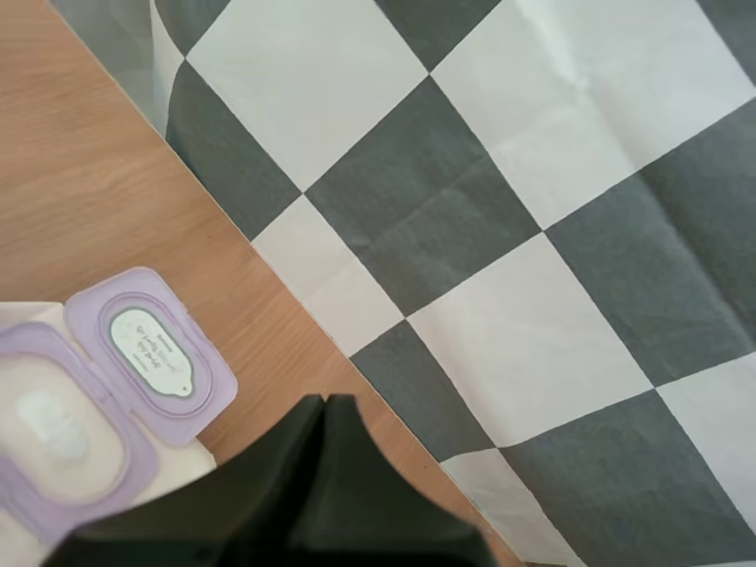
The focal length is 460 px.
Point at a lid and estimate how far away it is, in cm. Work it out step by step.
Pixel: (147, 351)
Opposite edges: (100, 284), (206, 423)
Size in pixels = sqrt((206 - 100)**2 + (423 - 284)**2) = 175 px
Physical size ~ 10.9 cm
Distance = focal length * physical size / size in pixels = 460 * 10.9 / 175 = 28.7 cm
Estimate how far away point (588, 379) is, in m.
0.385
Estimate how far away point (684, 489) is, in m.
0.375
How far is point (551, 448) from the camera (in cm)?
41.9
